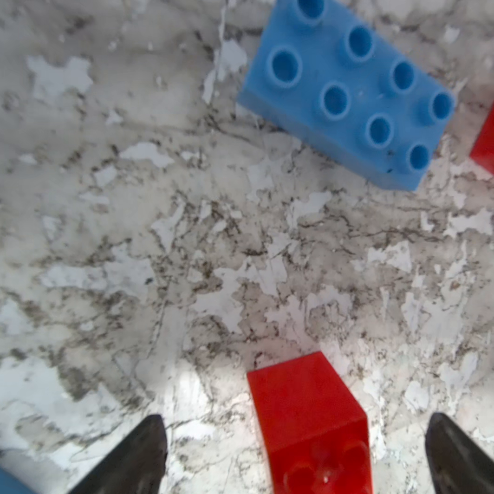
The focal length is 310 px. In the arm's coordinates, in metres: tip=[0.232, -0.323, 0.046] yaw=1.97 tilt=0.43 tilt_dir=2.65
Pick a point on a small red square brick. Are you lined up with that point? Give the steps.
Small red square brick: at (310, 428)
Going straight down, the gripper lands at: (286, 418)
Offset right in the image ~ 0.007 m
Offset up in the image ~ -0.002 m
Image right, in the arm's axes = (cos(yaw), sin(yaw)) = (cos(1.97), sin(1.97)) = (-0.389, 0.921)
Image up, in the arm's axes = (-sin(yaw), cos(yaw)) = (-0.921, -0.389)
Move = offset right * image right + offset up * image up = 0.007 * (-0.389, 0.921) + (-0.002) * (-0.921, -0.389) = (-0.001, 0.007) m
New position = tip + move = (0.232, -0.323) + (-0.001, 0.007) = (0.231, -0.316) m
Distance to move = sqrt((-0.001)**2 + 0.007**2) = 0.007 m
Lined up (within 0.02 m)? 0.007 < 0.02, so yes
